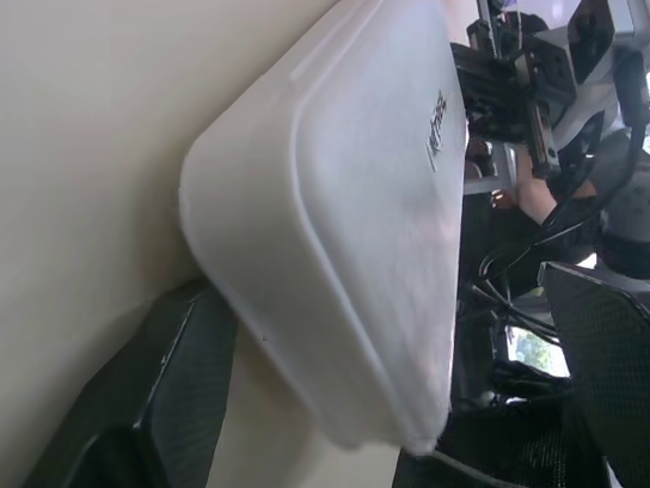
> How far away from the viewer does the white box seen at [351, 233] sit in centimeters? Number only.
7.2
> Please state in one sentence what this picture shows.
The picture shows a white, rounded-edged, box-like object close to the camera on a pale surface, with dark gripper fingers nearby and mechanical equipment in the background.
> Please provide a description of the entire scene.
A white, box-like object with rounded edges and dark markings on its face rests against a plain, pale surface, with dark, textured gripper fingers at the lower left and right. The background on the right is cluttered with black and grey mechanical equipment and dark cables. Part of a person's bare skin also appears to be visible among the equipment, and the view seems to be tilted.
